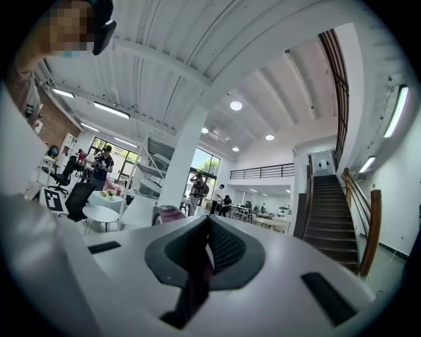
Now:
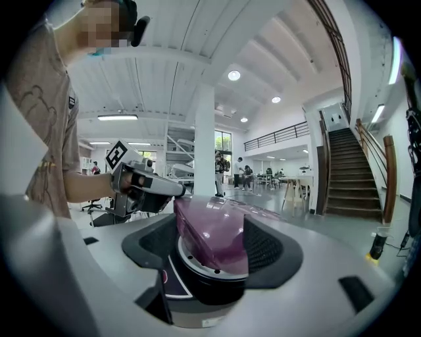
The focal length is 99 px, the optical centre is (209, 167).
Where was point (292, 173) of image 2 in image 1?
[271, 210]
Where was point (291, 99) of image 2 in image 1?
[284, 139]
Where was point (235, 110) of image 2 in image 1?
[230, 138]
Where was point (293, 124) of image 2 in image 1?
[281, 163]
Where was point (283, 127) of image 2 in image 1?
[270, 164]
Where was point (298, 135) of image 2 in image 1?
[284, 175]
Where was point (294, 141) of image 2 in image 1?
[278, 180]
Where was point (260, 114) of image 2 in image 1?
[252, 147]
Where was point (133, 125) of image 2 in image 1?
[124, 122]
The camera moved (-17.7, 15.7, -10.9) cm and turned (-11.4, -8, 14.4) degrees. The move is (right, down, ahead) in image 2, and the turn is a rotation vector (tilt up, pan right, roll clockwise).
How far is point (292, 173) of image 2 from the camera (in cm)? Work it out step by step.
Same point in image 1: (271, 210)
Lens distortion: too large to triangulate
Estimated depth ≈ 567.3 cm
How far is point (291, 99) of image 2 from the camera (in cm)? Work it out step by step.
Same point in image 1: (284, 139)
Lens distortion: too large to triangulate
Estimated depth ≈ 449.3 cm
